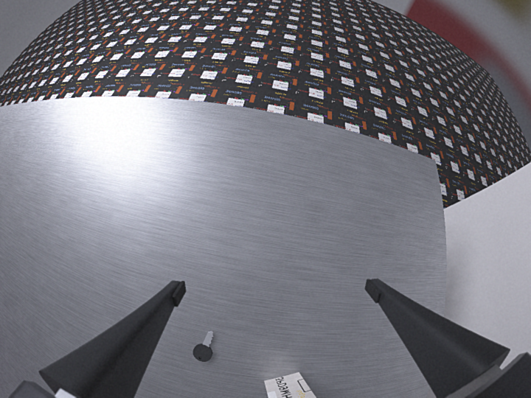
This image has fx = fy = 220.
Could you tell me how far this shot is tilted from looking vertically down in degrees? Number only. 21
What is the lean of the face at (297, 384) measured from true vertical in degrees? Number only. 0
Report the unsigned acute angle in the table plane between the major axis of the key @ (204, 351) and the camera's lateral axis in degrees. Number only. 86
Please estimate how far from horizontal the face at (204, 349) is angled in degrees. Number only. 1
